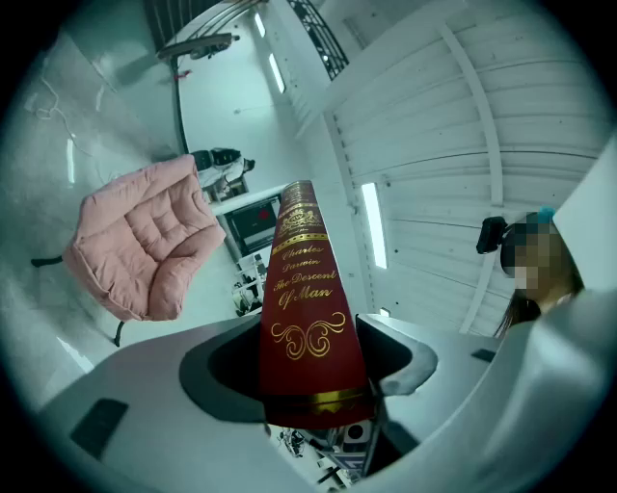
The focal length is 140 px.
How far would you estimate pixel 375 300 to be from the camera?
3.002 metres

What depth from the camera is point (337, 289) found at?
99 mm

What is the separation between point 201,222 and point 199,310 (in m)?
1.602

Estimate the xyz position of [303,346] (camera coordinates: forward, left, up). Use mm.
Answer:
(74, 4, -60)

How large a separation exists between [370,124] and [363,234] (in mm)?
1754

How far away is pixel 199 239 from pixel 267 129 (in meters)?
2.972

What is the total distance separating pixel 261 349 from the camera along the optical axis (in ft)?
0.268

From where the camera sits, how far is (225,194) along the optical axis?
245.0 centimetres

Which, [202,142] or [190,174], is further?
[202,142]

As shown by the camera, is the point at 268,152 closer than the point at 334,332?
No

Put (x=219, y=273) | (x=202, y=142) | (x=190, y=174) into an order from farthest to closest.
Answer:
(x=219, y=273)
(x=202, y=142)
(x=190, y=174)

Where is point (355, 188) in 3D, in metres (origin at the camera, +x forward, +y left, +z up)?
(2.286, -0.745, 0.918)

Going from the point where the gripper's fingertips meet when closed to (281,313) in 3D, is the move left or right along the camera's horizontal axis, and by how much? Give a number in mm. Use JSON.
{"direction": "left", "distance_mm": 28}

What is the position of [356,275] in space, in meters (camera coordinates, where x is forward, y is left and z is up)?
(3.337, -1.089, -0.785)

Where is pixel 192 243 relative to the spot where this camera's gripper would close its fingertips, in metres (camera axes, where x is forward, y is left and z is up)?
(0.654, 0.747, 0.053)

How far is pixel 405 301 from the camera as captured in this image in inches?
85.92

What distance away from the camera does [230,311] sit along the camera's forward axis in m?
2.496

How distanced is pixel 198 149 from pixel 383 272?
4194 millimetres

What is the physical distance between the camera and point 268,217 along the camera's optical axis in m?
5.235

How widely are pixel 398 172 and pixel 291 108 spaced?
2934mm

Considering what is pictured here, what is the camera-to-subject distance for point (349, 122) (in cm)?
174.3

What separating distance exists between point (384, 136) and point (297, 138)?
6.750 ft

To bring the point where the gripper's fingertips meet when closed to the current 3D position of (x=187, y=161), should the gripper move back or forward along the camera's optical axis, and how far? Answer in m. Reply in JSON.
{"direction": "forward", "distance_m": 0.513}

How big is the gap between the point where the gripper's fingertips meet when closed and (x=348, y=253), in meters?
3.284

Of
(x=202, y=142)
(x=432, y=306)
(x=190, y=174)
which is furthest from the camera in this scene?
(x=202, y=142)

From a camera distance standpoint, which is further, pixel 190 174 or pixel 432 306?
pixel 432 306

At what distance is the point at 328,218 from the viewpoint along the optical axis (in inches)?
134.67
